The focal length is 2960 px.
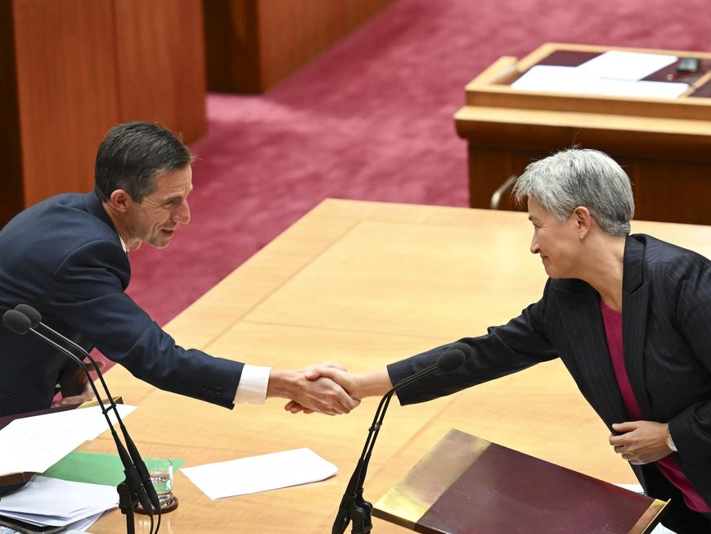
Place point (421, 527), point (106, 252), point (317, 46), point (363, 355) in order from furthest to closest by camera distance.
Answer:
point (317, 46) > point (363, 355) > point (106, 252) > point (421, 527)

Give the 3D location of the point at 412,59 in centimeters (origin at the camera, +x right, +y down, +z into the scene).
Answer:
(32, -116, 1660)

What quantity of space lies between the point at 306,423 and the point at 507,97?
367 cm

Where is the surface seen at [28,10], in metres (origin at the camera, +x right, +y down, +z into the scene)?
(-1.22, -0.95, 11.01)

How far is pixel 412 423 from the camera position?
6376 mm

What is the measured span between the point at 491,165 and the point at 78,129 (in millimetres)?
2483

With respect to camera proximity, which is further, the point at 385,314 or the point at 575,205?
the point at 385,314

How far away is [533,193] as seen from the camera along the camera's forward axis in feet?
17.0

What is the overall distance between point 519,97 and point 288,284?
214 cm

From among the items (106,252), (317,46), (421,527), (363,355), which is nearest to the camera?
(421,527)

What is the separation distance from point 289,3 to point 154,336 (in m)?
9.77

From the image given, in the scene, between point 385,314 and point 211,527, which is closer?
point 211,527

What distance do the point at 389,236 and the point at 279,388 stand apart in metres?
2.37

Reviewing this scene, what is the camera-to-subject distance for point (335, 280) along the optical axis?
8047 mm

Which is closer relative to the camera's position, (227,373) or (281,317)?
(227,373)

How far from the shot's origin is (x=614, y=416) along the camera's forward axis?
5.29 meters

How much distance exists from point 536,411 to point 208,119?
848 cm

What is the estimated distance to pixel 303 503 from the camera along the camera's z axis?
567 centimetres

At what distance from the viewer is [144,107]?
42.8 feet

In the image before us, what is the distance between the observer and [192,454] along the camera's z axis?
6.13m

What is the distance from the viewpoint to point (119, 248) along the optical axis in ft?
19.6

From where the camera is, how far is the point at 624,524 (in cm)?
479

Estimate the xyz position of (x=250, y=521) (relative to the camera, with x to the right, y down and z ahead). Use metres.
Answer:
(-0.20, 0.48, 5.55)
